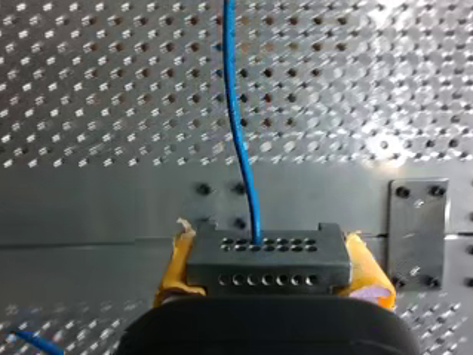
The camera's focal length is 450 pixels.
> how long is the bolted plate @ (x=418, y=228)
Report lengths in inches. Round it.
about 4 inches
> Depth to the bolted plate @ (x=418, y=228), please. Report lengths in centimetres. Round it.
about 39 centimetres
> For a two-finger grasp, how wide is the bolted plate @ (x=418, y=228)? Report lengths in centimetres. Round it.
about 5 centimetres
